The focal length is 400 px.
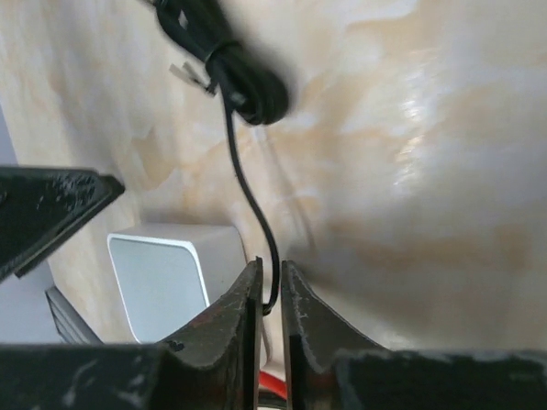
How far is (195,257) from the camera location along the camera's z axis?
15.7 centimetres

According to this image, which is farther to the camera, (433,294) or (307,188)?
(307,188)

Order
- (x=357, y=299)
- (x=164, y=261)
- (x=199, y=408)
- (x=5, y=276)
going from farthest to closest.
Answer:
1. (x=164, y=261)
2. (x=5, y=276)
3. (x=357, y=299)
4. (x=199, y=408)

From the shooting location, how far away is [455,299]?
0.339 feet

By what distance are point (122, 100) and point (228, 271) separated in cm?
11.3

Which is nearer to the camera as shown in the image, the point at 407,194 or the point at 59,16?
the point at 407,194

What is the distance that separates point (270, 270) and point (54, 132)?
244 millimetres

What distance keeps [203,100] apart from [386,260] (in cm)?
9.5

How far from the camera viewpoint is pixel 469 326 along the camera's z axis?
10.2cm

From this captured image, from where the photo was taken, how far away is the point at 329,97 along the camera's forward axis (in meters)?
0.114

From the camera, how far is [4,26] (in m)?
0.325

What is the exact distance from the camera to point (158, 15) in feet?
0.466

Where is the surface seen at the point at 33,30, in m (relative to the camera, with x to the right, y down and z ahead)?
(-0.167, -0.121, 0.280)

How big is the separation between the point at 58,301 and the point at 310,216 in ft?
1.734

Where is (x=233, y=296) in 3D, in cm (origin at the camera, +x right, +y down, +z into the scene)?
(-1.0, 2.4, 10.4)

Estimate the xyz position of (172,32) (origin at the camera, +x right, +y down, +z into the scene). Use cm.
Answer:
(-3.6, -6.1, 14.1)

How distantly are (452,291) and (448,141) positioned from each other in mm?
40

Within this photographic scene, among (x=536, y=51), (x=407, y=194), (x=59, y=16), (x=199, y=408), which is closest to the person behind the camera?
(x=199, y=408)

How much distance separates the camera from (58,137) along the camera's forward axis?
1.030 ft

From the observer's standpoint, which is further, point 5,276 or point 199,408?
point 5,276

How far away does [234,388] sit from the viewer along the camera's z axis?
0.070 meters

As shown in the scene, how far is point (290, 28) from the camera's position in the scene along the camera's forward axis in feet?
0.383
